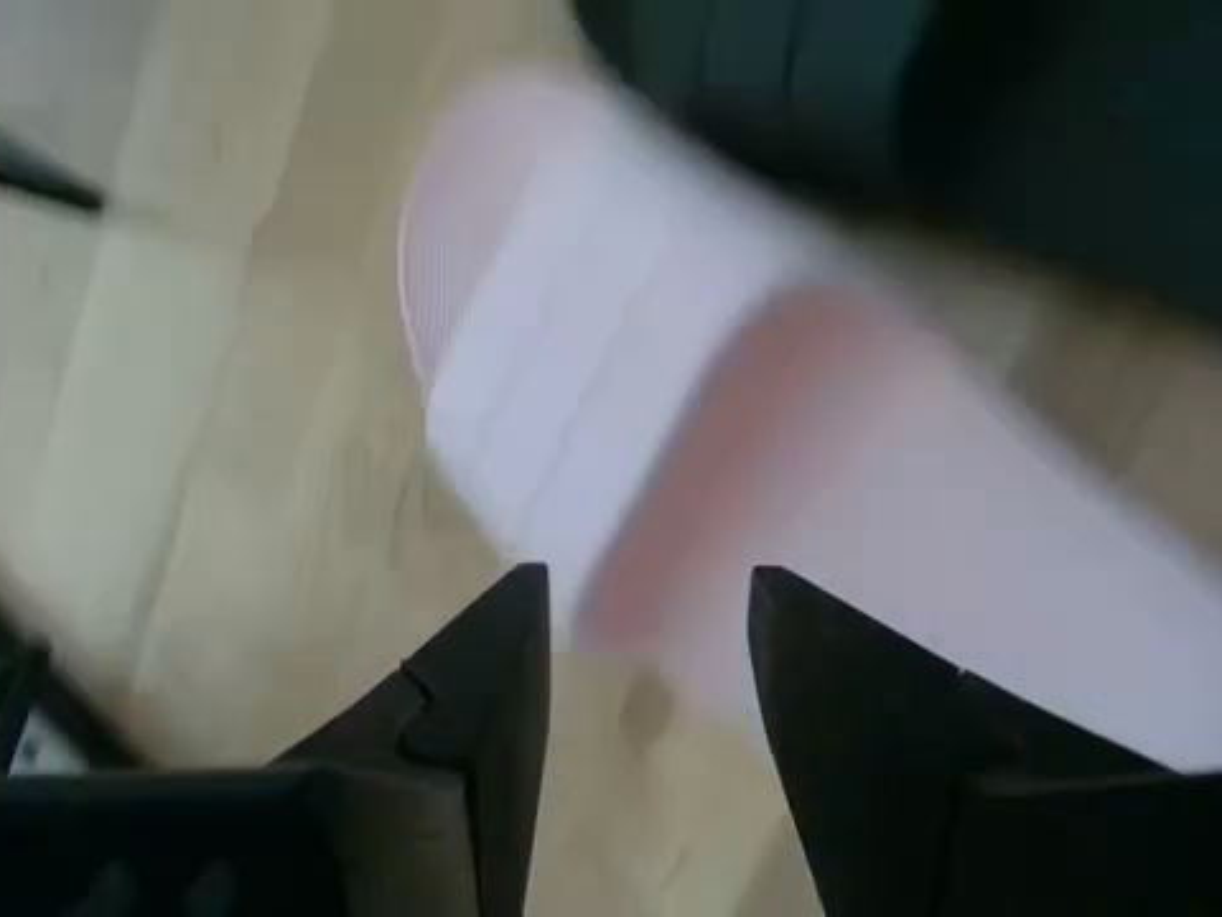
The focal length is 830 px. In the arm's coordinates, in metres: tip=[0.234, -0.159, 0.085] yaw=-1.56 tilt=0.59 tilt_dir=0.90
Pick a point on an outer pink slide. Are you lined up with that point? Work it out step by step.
Outer pink slide: at (841, 480)
Where the gripper would land: (808, 551)
Error right in the image ≈ 0.007 m
Error up in the image ≈ 0.016 m
Image right, in the arm's axes = (cos(yaw), sin(yaw)) = (cos(-1.56), sin(-1.56)) = (0.011, -1.000)
Image up, in the arm's axes = (-sin(yaw), cos(yaw)) = (1.000, 0.011)
Move = error right × image right + error up × image up = 0.007 × (0.011, -1.000) + 0.016 × (1.000, 0.011) = (0.016, -0.007) m
Target = tip + move = (0.234, -0.159) + (0.016, -0.007) = (0.250, -0.166) m
Length of the move = √(0.016² + (-0.007)²) = 0.017 m
Lined up (within 0.02 m)? 0.017 < 0.02, so yes
